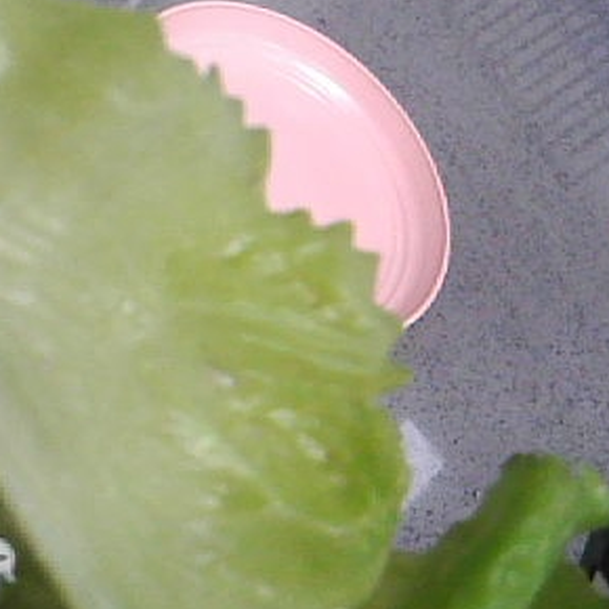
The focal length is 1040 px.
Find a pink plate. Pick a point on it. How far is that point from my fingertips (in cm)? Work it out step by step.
Where the fingertips would meet: at (340, 501), depth: about 12.0 cm
Pink plate: at (351, 160), depth: about 58.1 cm
Forward = object depth - fingertip depth = 58.1 - 12.0 = 46.1 cm
Right of the fingertips: about 0.7 cm
Down from the fingertips: about -7.6 cm
Total distance = sqrt(forward^2 + right^2 + down^2) = sqrt(46.1^2 + 0.7^2 + (-7.6)^2) = 46.7 cm
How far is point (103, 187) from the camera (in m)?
0.093
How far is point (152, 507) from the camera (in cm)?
8.8
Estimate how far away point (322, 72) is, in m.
0.584
